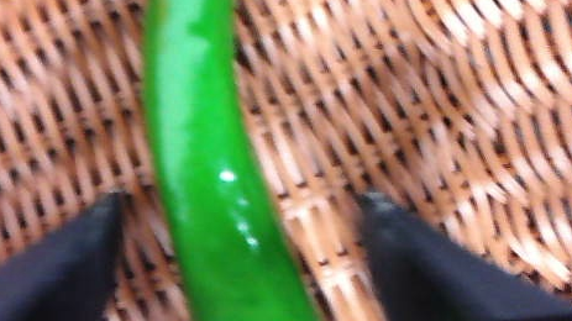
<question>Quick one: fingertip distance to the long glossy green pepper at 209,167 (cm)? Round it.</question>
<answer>approx 2 cm</answer>
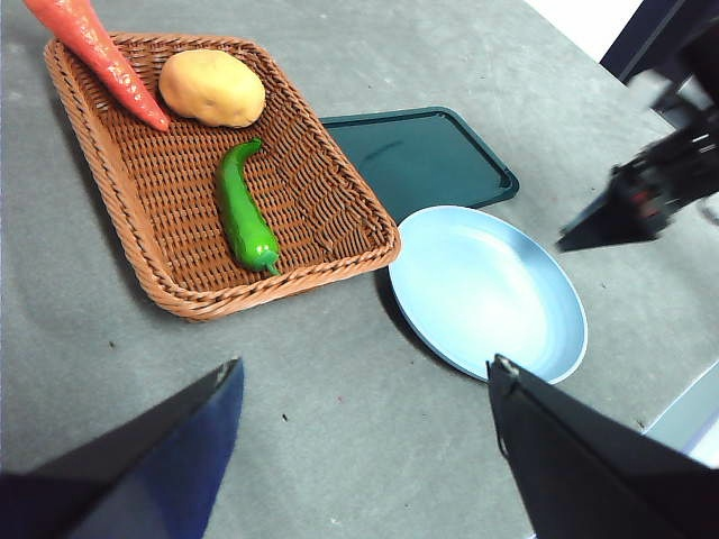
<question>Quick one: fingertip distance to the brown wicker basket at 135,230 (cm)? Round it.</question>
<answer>approx 25 cm</answer>
